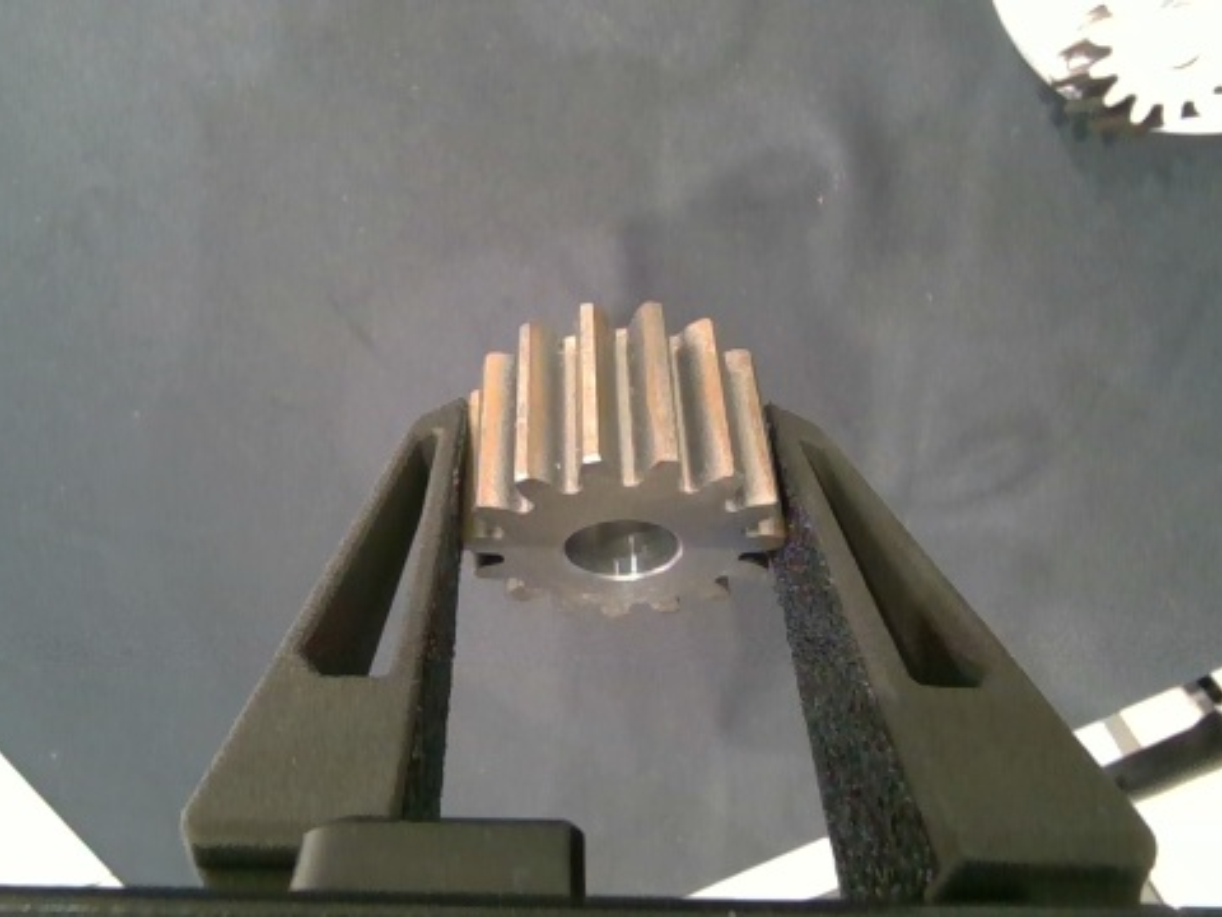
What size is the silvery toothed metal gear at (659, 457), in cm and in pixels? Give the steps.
Physical span ≈ 3.8 cm
Edge pixels: (469, 465), (767, 453)
Span in pixels = √((767 − 469)² + (465 − 453)²) = 298 px
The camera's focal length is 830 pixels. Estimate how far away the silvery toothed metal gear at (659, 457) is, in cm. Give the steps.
Depth = focal length × physical span ÷ span in pixels = 830 × 3.8 ÷ 298 = 10.6 cm
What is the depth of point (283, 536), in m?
0.330
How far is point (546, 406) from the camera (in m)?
0.108
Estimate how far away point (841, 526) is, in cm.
9.9
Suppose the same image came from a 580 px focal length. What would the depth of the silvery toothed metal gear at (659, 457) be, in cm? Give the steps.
Depth = focal length × physical span ÷ span in pixels = 580 × 3.8 ÷ 298 = 7.4 cm
